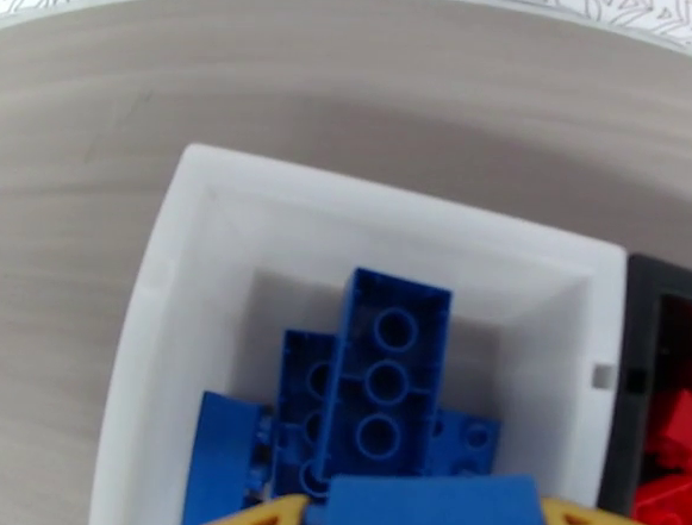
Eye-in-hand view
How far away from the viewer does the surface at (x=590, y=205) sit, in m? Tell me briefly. 0.205 m, roughly.
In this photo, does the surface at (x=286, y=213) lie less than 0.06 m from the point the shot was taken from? No
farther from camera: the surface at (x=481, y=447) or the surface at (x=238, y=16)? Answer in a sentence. I think the surface at (x=238, y=16).
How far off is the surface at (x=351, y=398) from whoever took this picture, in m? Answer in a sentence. Its depth is about 0.140 m.
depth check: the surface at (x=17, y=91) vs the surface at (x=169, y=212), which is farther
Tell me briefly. The surface at (x=17, y=91).
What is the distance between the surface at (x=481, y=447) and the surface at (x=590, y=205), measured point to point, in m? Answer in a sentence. It comes to 0.121 m.
